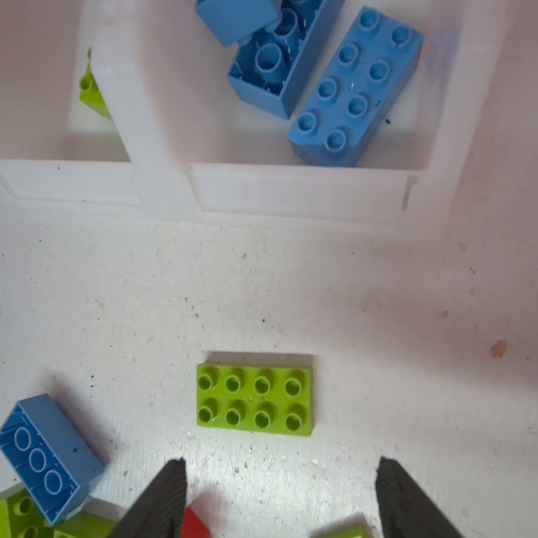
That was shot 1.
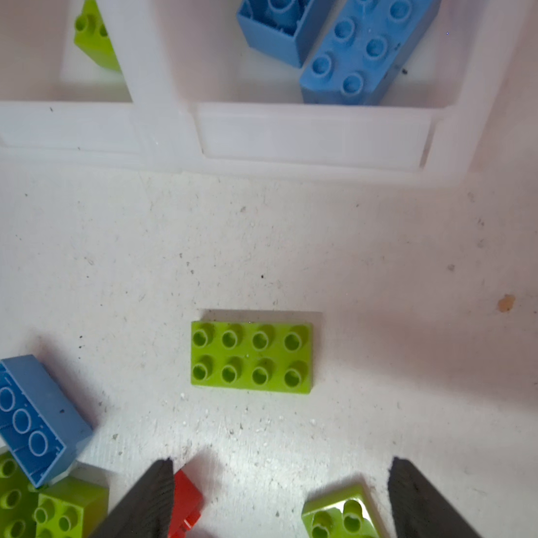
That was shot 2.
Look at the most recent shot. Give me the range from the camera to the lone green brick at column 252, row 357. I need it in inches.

6.5 inches

